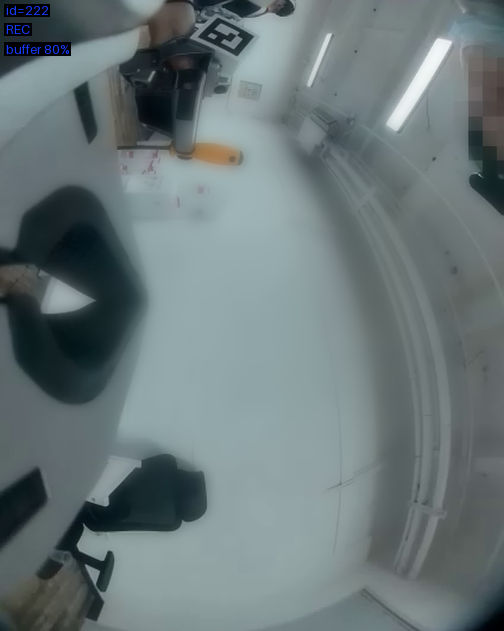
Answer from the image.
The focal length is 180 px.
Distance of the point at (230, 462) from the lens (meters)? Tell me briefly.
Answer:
Around 0.96 meters.
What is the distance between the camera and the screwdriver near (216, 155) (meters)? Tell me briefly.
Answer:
It's roughly 0.18 meters from the lens.
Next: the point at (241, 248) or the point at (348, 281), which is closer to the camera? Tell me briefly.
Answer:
It's the point at (241, 248).
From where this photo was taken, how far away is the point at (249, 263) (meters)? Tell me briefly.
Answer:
The depth is 1.46 meters.
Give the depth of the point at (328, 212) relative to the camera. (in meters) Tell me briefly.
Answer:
It's roughly 2.09 meters from the lens.
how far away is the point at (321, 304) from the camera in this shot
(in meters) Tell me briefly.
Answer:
It's about 1.53 meters away.
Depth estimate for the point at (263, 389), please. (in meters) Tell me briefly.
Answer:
1.17 meters or so.
